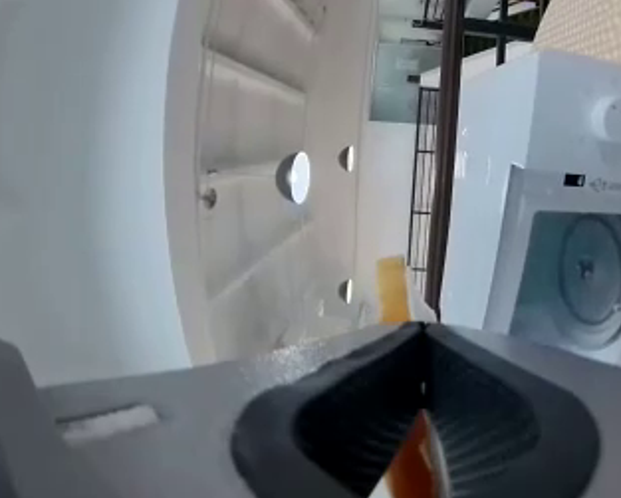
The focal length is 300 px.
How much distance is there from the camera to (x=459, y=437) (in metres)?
0.09

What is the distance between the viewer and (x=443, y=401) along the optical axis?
3.78 inches

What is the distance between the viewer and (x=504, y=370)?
0.224ft

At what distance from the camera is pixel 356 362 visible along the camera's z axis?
8.6 cm

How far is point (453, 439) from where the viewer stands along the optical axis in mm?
91

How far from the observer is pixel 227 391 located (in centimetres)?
7.7
